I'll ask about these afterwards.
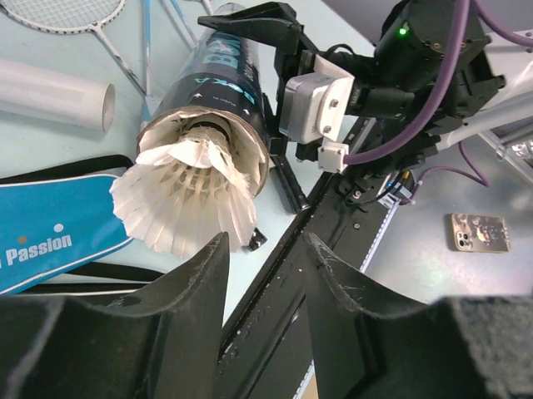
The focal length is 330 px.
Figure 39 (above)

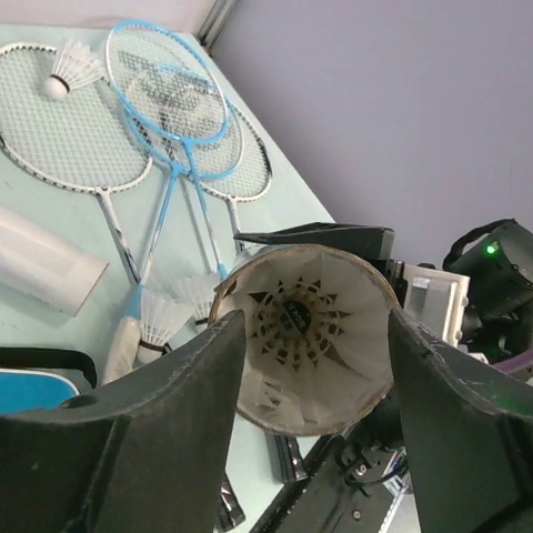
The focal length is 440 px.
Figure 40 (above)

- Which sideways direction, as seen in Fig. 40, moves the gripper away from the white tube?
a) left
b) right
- b
